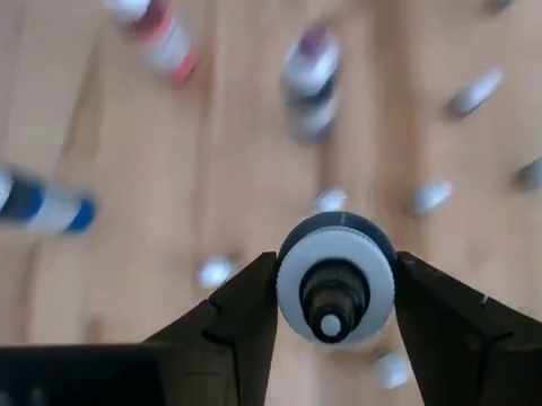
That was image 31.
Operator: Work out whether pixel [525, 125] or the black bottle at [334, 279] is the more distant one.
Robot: Pixel [525, 125].
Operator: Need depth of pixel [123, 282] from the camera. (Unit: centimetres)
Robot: ~29.3 cm.
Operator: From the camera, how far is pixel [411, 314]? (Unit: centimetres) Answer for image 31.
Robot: ~8.5 cm.
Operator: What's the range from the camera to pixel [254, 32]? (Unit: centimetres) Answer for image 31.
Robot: ~32.2 cm.
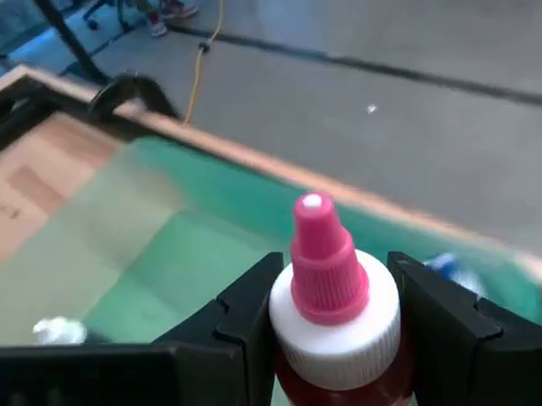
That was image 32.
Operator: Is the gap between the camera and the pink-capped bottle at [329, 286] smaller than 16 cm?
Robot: Yes.
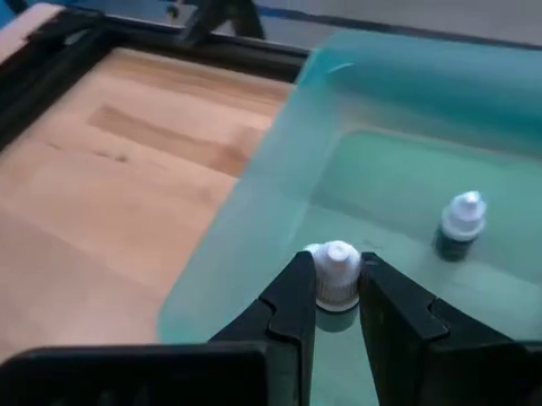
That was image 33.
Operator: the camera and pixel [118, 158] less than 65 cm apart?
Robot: Yes.
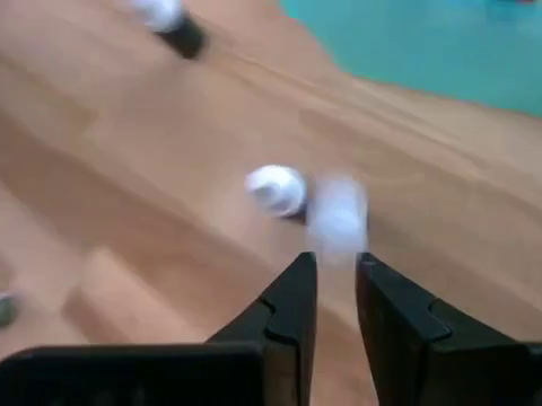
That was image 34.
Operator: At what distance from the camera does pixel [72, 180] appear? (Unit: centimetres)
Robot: ~21.6 cm.
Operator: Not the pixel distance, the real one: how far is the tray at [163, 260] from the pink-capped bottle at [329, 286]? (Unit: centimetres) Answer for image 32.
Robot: ~22.8 cm.
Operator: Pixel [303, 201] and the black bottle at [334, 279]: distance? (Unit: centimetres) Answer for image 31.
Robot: ~20.8 cm.
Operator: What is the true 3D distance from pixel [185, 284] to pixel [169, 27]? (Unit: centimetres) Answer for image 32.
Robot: ~264.9 cm.
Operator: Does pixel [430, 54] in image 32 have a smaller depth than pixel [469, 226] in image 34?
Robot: No.
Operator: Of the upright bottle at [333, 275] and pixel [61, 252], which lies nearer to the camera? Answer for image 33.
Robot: The upright bottle at [333, 275].
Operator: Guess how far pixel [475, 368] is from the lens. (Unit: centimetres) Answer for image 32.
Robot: ~5.7 cm.
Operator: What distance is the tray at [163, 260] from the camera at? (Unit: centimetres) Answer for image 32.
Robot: ~27.5 cm.
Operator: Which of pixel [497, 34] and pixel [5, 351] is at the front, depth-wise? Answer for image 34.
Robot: Pixel [497, 34].
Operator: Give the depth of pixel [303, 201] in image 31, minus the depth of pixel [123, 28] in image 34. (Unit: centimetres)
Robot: 7.0 cm.
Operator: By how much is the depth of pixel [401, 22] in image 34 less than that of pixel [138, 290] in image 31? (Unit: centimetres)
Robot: 13.5 cm.
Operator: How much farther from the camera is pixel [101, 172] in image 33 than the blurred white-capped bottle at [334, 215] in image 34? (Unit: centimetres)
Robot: 14.9 cm.
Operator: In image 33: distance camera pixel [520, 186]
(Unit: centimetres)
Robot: ~19.8 cm.
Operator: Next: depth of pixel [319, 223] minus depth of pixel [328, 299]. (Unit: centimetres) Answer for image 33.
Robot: ~11.9 cm.
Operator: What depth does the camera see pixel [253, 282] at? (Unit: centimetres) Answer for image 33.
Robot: ~20.7 cm.
